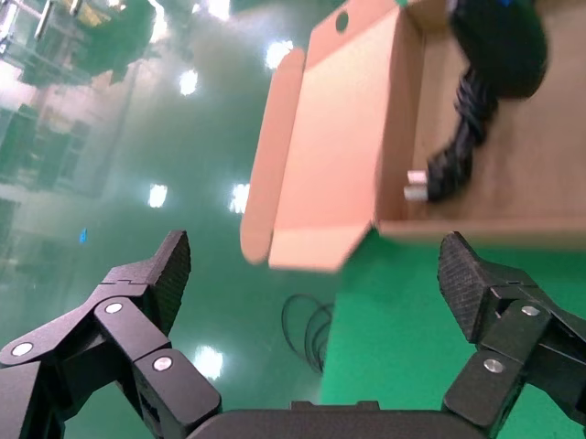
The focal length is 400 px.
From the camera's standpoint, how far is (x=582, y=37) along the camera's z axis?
12.91 inches

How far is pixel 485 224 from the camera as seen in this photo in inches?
11.79

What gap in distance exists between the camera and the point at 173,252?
14.1cm

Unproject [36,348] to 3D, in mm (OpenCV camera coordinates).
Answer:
(-61, 31, 93)

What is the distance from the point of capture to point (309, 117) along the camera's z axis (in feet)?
1.583

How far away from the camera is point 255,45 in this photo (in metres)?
1.909

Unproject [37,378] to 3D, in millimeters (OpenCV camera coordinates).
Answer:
(-55, 34, 84)

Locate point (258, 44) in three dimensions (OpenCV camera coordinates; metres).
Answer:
(-0.164, -0.831, 1.892)

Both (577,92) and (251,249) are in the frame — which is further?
(251,249)

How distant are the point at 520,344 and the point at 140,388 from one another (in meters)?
0.088

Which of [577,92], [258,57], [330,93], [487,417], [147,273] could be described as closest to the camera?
[487,417]

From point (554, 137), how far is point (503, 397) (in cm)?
31.5

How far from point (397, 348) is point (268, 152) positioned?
285 mm

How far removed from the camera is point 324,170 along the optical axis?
1.439 feet

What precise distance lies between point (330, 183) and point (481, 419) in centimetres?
36.3

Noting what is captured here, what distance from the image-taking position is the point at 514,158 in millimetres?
336

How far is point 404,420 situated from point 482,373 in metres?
0.024

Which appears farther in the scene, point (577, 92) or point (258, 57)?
point (258, 57)

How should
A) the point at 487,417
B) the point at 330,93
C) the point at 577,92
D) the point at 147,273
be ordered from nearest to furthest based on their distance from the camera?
the point at 487,417
the point at 147,273
the point at 577,92
the point at 330,93

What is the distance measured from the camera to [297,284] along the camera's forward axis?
1.345m

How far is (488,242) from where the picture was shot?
0.321 meters

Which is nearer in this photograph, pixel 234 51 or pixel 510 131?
pixel 510 131

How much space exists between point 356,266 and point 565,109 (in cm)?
22.2
